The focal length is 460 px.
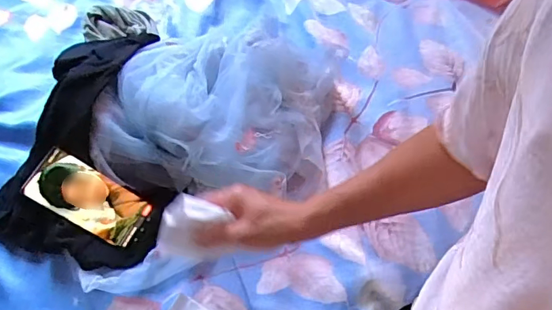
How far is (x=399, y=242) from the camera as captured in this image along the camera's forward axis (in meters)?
0.635

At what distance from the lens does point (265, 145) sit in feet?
2.097

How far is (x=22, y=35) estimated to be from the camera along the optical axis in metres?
0.783

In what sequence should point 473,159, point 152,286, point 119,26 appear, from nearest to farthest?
1. point 473,159
2. point 152,286
3. point 119,26

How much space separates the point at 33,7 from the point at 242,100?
0.446 metres

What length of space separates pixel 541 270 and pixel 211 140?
450 mm

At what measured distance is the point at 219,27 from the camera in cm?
81.6

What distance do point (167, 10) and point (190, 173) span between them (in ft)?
1.143

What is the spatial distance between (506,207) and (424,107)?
541 mm

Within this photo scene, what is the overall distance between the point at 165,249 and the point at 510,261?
38.8cm

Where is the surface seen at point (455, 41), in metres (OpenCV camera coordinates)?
(0.312, -0.197, 0.798)

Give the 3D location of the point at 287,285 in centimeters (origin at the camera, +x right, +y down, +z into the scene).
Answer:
(1.5, 17.3, 60.9)

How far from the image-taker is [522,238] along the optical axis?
0.731 feet

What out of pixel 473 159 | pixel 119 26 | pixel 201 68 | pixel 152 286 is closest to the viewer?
pixel 473 159

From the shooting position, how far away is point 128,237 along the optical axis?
62.0 centimetres

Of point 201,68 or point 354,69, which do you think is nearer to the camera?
point 201,68

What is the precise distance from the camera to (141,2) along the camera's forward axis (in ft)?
2.702

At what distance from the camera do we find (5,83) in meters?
0.730

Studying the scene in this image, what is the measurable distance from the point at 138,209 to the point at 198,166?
110mm

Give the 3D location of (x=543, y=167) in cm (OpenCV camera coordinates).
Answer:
(12.3, 0.6, 21.1)

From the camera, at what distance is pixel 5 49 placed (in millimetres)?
767

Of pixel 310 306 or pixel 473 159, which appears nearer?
pixel 473 159

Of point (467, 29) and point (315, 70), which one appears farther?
point (467, 29)
